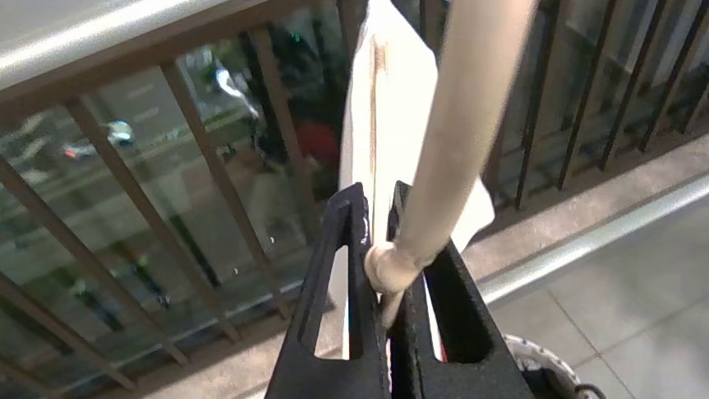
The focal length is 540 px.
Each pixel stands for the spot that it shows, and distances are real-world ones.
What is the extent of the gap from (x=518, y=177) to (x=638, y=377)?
63.0cm

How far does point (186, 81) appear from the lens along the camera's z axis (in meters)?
0.760

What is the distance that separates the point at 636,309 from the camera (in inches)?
59.94

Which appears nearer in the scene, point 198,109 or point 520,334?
point 198,109

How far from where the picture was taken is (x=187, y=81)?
30.16 inches

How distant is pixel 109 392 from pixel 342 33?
1.012 m

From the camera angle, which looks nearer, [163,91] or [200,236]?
[163,91]

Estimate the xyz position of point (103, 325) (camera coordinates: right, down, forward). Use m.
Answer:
(-0.523, 0.262, 1.080)

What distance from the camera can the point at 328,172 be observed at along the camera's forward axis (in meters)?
1.038

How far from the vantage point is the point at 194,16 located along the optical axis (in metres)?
0.686

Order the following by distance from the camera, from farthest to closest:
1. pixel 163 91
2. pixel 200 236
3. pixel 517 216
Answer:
pixel 517 216 → pixel 200 236 → pixel 163 91

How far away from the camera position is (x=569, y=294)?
5.130 ft

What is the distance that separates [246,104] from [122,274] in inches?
16.76

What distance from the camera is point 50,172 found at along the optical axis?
76.9 cm

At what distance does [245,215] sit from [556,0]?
680mm

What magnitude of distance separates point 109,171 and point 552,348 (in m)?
1.227

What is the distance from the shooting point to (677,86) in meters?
1.329

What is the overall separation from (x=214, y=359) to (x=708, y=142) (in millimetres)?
1454

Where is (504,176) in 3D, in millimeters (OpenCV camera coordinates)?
(367, -56, 1337)

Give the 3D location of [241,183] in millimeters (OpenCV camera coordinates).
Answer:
(-205, -29, 967)

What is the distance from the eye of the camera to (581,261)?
1.586m

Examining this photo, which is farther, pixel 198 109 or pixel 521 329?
pixel 521 329

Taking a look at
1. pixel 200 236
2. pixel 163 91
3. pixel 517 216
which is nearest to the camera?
pixel 163 91
